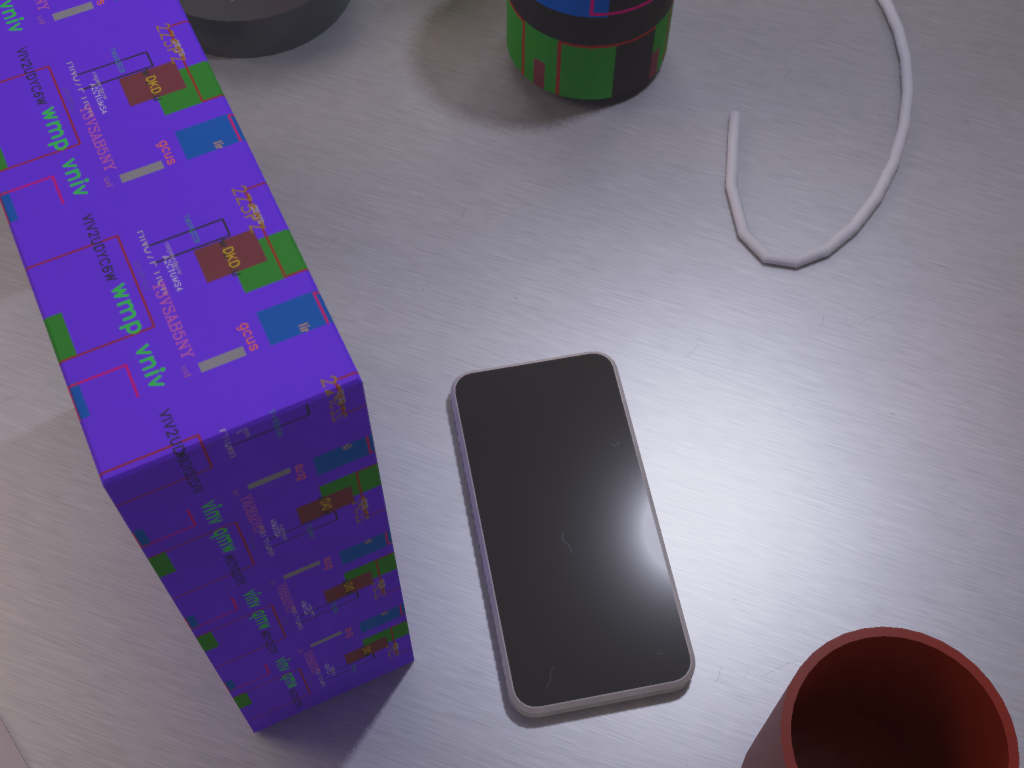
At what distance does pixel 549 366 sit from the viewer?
1.773ft

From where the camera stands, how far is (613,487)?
1.688 ft

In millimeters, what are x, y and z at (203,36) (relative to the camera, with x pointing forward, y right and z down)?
(621, -142, -160)

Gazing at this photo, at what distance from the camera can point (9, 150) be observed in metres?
0.340

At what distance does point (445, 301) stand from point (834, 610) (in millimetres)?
200

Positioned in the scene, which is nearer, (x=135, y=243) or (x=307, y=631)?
(x=135, y=243)

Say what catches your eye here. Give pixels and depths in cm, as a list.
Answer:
- phone [569, 536]: 50.5 cm

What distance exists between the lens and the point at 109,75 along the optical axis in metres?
0.352

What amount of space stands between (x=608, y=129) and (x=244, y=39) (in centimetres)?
17.2

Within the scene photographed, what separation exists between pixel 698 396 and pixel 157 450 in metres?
0.289

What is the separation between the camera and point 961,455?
531 millimetres

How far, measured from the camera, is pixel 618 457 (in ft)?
1.708

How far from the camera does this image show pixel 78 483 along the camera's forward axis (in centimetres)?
52.3

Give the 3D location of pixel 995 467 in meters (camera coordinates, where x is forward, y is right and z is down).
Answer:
(0.529, 0.189, 0.033)

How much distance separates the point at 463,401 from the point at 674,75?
20.1cm

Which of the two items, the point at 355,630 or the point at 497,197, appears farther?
the point at 497,197

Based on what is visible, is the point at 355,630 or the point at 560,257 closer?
the point at 355,630

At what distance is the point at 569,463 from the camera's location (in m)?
0.519
